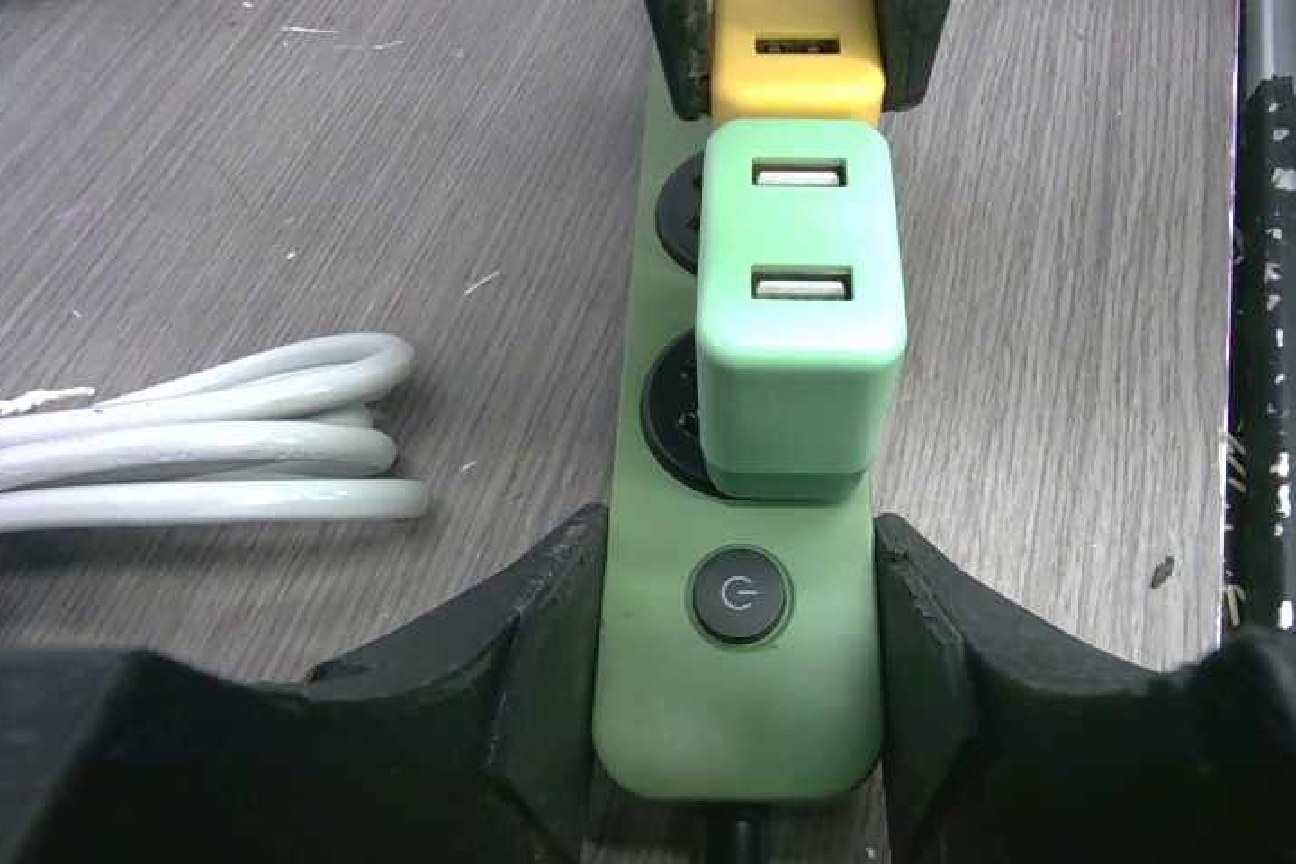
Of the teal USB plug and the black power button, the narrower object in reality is the black power button.
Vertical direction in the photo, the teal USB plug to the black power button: down.
